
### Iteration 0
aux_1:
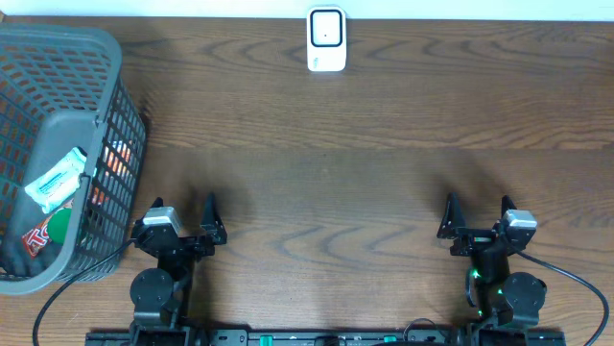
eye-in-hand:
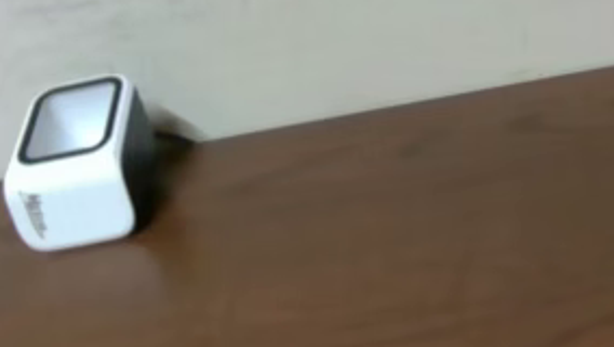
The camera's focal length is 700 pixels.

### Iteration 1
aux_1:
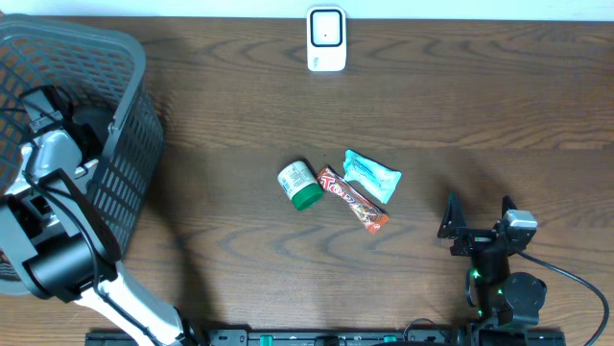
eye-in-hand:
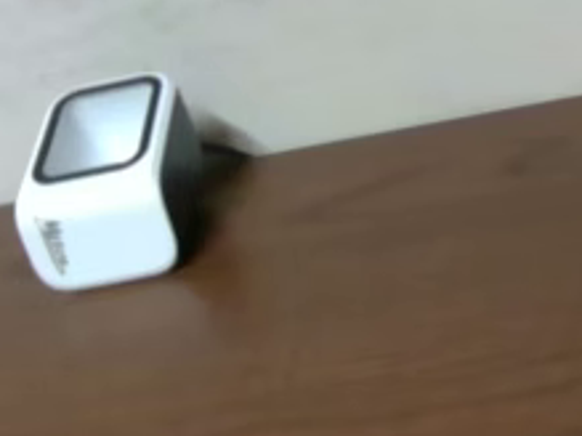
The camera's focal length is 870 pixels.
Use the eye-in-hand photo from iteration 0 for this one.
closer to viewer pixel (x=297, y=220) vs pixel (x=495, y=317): Pixel (x=495, y=317)
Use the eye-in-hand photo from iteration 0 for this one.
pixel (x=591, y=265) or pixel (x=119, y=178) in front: Pixel (x=591, y=265)
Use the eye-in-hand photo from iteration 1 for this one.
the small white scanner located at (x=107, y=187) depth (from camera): 51 centimeters
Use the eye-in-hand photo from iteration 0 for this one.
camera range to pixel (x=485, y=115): 54 centimeters
